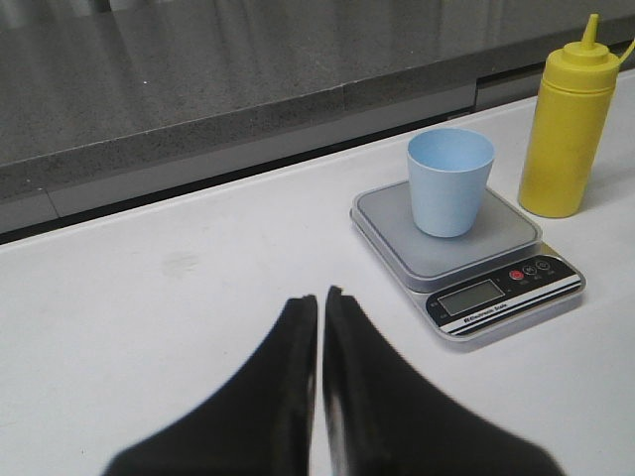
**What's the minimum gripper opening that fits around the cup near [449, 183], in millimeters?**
66 mm.

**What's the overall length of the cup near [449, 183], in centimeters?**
10.1 cm.

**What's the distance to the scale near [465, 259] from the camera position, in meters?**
0.437 m.

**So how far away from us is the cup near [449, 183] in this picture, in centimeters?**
40.9 cm.

